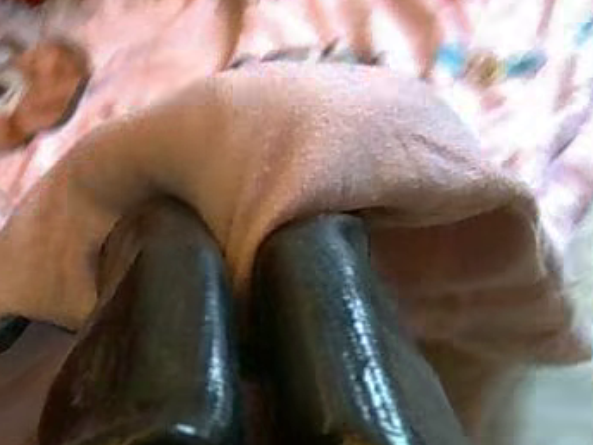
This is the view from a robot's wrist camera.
- From where the camera sits, does the spot at x=268, y=125 lie nearer than the spot at x=507, y=45?
- yes
- From where the camera sits, does the spot at x=507, y=109 lie nearer than the spot at x=59, y=307?
- no
- From where the camera sits, does the spot at x=78, y=18 lie nearer than the spot at x=150, y=145?
- no
- the depth at the spot at x=400, y=214? No need to be exact. Tell me briefly.
- 9 cm or so.
- I want to know how far the spot at x=150, y=145 is from the spot at x=78, y=18. No need to be exact. Tell me briefly.
- Estimated: 75 cm.
- Report the point-to-point distance between the spot at x=507, y=45 and the spot at x=400, y=214. No need to be exact. Answer in a sentence.
- I get 78 cm.
- Can you measure the spot at x=268, y=125 to the spot at x=507, y=109? No need to be exact. Tell me briefly.
- Best guess: 67 cm.
